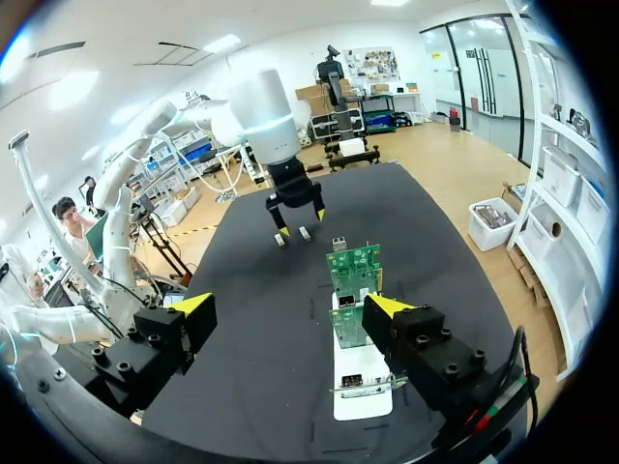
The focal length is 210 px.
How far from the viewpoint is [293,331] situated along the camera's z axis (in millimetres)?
317

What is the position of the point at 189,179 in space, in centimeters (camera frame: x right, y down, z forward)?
(-246.1, -105.9, 416.5)

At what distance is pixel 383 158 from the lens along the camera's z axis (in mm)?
2450

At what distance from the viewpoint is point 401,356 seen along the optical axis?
0.058 m

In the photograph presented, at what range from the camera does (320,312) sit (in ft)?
1.088

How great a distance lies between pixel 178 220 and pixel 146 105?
305.1 centimetres

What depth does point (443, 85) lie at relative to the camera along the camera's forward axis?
8.751 ft

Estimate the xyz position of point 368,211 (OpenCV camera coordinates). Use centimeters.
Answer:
(19.2, -3.7, 51.4)

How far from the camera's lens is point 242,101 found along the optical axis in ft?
0.979

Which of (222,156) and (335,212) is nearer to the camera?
(335,212)

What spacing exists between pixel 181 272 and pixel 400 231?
1.941 meters

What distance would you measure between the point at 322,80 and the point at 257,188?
5.533 feet

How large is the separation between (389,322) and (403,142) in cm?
341.0

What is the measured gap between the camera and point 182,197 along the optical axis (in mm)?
3079

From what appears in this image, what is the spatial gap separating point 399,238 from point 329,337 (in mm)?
262

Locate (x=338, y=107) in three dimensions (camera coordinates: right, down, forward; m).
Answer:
(0.498, -1.365, 2.052)

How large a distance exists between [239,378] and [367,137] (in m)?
3.737

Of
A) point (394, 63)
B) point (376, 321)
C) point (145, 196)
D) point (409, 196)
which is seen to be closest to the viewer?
point (376, 321)

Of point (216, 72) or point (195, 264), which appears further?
point (216, 72)

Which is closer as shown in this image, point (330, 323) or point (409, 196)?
point (330, 323)

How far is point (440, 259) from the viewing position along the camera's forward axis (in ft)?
1.071

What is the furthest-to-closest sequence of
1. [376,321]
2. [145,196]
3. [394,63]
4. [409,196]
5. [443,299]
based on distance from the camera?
[394,63] → [145,196] → [409,196] → [443,299] → [376,321]

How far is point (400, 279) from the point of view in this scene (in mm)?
330
